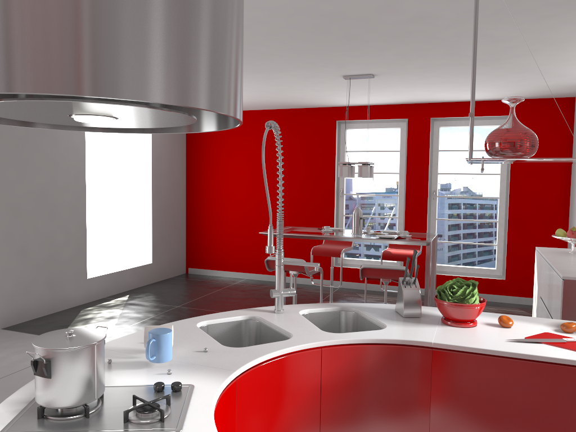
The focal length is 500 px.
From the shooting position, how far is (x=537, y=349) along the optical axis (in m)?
1.96

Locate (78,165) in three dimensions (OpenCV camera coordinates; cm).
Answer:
(-248, -60, 591)

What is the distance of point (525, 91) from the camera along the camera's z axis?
5776 millimetres

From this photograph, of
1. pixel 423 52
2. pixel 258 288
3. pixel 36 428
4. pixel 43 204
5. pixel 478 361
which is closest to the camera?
pixel 36 428

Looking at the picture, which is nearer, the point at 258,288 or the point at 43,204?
the point at 43,204

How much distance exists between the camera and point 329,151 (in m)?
7.19

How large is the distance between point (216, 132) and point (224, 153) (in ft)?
1.18

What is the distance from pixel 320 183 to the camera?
7267 millimetres

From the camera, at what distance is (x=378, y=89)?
226 inches

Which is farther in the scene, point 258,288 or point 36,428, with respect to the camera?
point 258,288

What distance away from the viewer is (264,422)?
186 cm

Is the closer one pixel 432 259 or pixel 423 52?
pixel 423 52

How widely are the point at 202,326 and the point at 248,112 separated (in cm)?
573

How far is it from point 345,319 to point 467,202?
4660 millimetres

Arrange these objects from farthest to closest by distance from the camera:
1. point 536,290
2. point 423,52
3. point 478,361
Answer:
point 536,290, point 423,52, point 478,361

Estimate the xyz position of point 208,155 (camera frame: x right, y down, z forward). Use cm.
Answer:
(-126, -96, 790)

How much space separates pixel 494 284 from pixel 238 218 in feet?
12.4

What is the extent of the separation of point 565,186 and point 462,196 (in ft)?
3.96

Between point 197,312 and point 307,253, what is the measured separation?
219 centimetres

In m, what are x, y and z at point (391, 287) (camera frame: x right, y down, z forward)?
(1.44, 1.00, 6.97)

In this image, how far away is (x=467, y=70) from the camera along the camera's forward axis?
4.74 m

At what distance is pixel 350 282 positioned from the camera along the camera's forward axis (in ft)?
23.6

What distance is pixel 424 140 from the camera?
6.71m
